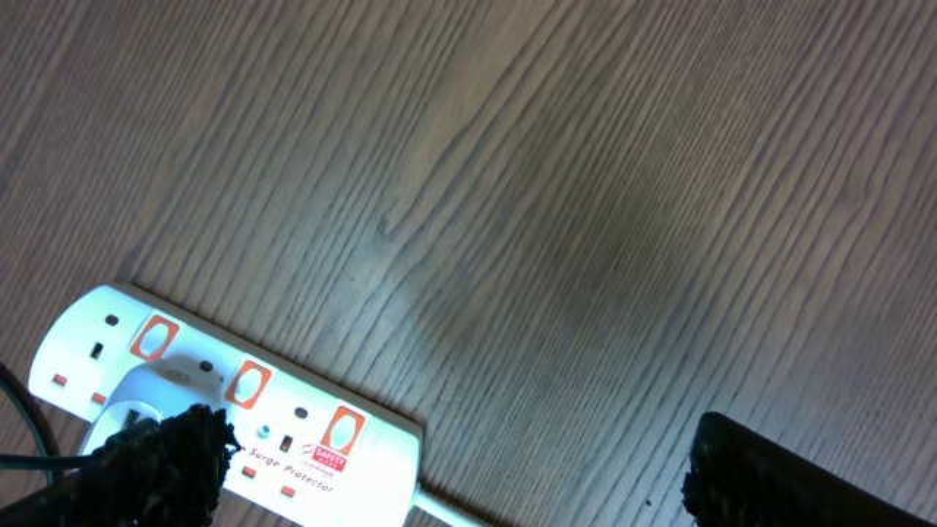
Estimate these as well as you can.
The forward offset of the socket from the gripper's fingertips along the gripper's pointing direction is 9.6 centimetres.
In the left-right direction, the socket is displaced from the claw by 14.5 centimetres left.
